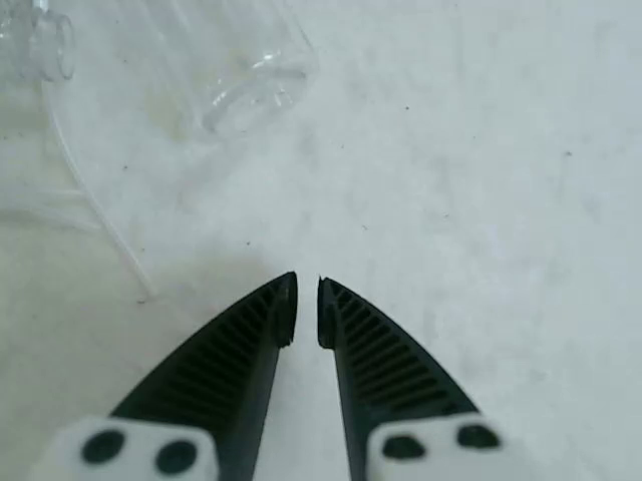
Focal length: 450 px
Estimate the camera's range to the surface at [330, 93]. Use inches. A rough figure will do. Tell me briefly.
The surface at [330, 93] sits about 7 in away.
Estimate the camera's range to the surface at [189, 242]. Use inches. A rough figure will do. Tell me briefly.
The surface at [189, 242] sits about 6 in away.
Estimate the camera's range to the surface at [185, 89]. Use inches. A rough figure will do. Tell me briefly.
The surface at [185, 89] sits about 6 in away.
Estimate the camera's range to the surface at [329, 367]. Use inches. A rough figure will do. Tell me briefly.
The surface at [329, 367] sits about 6 in away.
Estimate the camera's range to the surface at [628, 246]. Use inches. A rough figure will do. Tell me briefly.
The surface at [628, 246] sits about 7 in away.
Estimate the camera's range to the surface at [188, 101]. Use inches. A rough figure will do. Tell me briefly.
The surface at [188, 101] sits about 6 in away.
